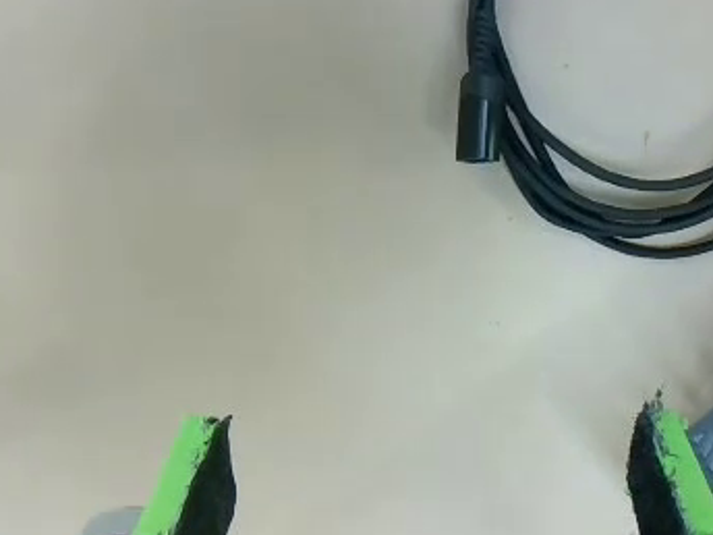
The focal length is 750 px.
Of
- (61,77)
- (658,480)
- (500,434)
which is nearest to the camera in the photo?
(658,480)

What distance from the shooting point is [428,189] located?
0.961 feet

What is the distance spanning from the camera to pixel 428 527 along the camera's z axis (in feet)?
1.093

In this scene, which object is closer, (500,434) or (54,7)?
(54,7)

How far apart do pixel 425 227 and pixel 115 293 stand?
0.448 ft

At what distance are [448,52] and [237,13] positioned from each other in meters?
0.085

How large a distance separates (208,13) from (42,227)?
11.8cm

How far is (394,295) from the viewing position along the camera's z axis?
1.000 ft

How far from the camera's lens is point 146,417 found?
0.329 metres

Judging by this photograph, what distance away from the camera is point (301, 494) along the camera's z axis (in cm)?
33.3

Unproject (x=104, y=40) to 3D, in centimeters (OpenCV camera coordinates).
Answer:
(-10.5, -9.1, 28.8)

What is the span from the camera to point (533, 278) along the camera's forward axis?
0.299 meters

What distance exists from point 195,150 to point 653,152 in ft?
0.606

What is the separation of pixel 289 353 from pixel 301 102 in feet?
0.342

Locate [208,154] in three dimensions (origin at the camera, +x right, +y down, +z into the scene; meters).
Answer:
(-0.060, -0.045, 0.296)

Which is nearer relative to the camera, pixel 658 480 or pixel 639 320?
pixel 658 480

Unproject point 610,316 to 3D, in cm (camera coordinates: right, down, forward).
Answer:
(10.5, 2.1, 30.0)

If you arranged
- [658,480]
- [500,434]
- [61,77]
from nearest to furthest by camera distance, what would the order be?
[658,480]
[61,77]
[500,434]

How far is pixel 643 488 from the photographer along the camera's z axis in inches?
5.02

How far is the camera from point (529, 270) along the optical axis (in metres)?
0.298

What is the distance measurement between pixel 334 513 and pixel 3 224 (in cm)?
19.8

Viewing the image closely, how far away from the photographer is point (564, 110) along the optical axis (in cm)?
28.0
